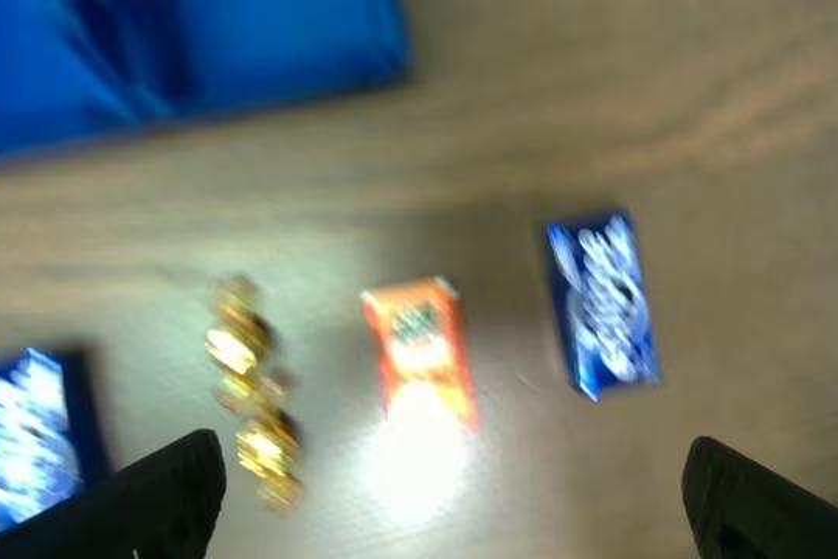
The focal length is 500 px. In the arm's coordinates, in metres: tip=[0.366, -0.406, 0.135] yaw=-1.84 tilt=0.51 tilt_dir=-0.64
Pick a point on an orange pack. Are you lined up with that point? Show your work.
Orange pack: at (418, 350)
Going straight down, the gripper lands at: (403, 366)
Offset right in the picture: about 0.005 m
Offset up in the picture: about 0.007 m
Picture right, in the arm's axes = (cos(yaw), sin(yaw)) = (cos(-1.84), sin(-1.84)) = (-0.266, -0.964)
Picture up, in the arm's axes = (-sin(yaw), cos(yaw)) = (0.964, -0.266)
Move = offset right * picture right + offset up * picture up = 0.005 * (-0.266, -0.964) + 0.007 * (0.964, -0.266) = (0.005, -0.007) m
Goal = tip + move = (0.366, -0.406) + (0.005, -0.007) = (0.371, -0.413) m
Length of the move = sqrt(0.005^2 + (-0.007)^2) = 0.009 m
Lined up (within 0.02 m)? 0.009 < 0.02, so yes
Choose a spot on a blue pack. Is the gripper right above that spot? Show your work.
Blue pack: at (604, 303)
Going straight down, the gripper lands at: (403, 366)
Offset right in the picture: about 0.082 m
Offset up in the picture: about 0.028 m
Picture right, in the arm's axes = (cos(yaw), sin(yaw)) = (cos(-1.84), sin(-1.84)) = (-0.266, -0.964)
Picture up, in the arm's axes = (-sin(yaw), cos(yaw)) = (0.964, -0.266)
Move = offset right * picture right + offset up * picture up = 0.082 * (-0.266, -0.964) + 0.028 * (0.964, -0.266) = (0.005, -0.086) m
Goal = tip + move = (0.366, -0.406) + (0.005, -0.086) = (0.371, -0.492) m
Length of the move = sqrt(0.005^2 + (-0.086)^2) = 0.086 m
Lined up (within 0.02 m)? 0.086 >= 0.02, so no
